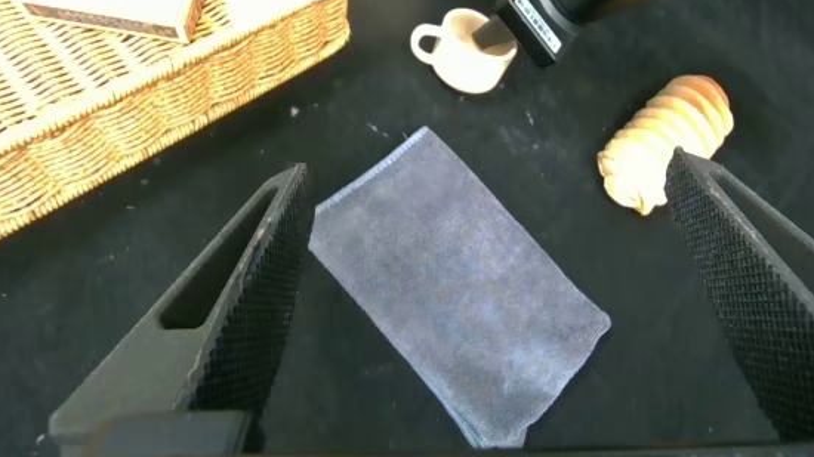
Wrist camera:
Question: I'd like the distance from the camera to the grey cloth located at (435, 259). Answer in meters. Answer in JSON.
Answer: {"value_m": 0.296}

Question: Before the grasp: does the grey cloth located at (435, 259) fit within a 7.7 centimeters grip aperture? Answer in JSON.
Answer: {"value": false}

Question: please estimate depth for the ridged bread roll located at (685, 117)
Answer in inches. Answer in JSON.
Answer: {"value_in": 14.4}

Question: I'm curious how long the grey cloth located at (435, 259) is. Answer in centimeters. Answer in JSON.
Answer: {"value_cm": 17.8}

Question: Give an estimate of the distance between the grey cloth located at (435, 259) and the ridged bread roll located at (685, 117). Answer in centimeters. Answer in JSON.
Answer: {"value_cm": 22.5}

